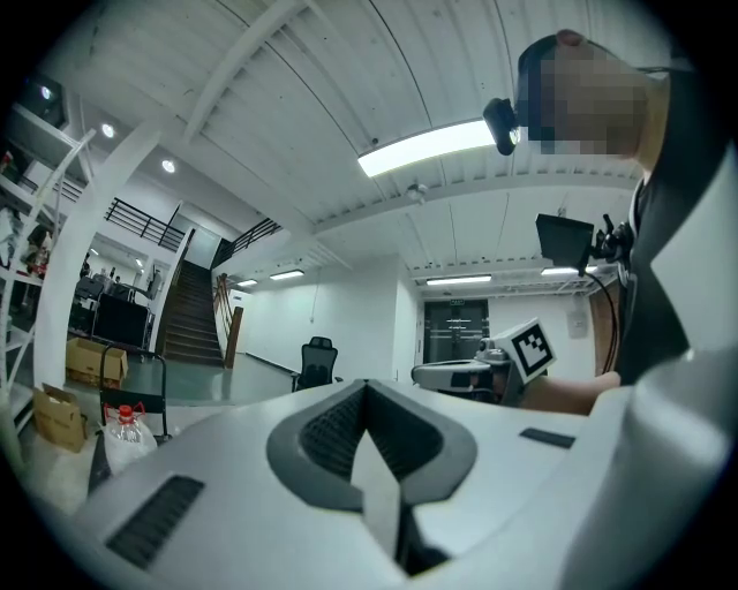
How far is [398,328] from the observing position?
294.5 centimetres

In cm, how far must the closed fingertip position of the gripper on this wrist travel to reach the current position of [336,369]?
329.4

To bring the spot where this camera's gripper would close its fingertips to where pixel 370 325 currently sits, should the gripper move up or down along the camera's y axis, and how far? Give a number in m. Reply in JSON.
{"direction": "down", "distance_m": 0.490}

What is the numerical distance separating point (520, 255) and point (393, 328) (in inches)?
106.28

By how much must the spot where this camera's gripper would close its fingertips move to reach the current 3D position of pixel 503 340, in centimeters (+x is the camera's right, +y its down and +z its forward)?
(17.2, 0.7, 8.2)

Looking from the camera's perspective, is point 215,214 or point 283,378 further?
point 215,214

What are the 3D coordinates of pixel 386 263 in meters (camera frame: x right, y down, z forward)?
(0.383, -0.588, 3.239)

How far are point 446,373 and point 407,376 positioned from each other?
352.4 cm

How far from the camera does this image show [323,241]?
8.980 feet

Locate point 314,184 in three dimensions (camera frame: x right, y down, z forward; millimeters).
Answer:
(-612, -1289, 1812)

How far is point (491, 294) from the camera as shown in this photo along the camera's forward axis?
396.8cm

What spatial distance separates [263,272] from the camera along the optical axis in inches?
183.92

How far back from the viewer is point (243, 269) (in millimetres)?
4100

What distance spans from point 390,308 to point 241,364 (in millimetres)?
3513

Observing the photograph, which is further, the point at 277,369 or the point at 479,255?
the point at 277,369

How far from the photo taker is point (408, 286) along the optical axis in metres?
3.64

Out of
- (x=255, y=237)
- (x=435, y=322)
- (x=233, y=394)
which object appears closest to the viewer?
(x=233, y=394)

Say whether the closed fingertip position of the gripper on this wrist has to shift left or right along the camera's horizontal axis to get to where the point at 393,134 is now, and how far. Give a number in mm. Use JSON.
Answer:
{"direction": "right", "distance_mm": 228}

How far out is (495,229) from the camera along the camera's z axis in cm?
211.6

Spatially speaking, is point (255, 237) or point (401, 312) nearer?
point (401, 312)

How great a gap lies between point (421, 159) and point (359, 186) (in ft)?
3.05

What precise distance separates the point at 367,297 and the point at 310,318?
1442mm

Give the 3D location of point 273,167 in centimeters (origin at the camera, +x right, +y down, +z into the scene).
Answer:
(-102.8, -141.4, 155.8)

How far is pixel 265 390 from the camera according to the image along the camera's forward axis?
225.8 centimetres

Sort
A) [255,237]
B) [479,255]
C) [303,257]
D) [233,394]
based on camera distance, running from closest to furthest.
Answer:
1. [233,394]
2. [479,255]
3. [303,257]
4. [255,237]

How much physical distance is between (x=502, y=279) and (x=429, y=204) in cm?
308.7

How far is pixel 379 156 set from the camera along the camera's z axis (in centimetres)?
107.0
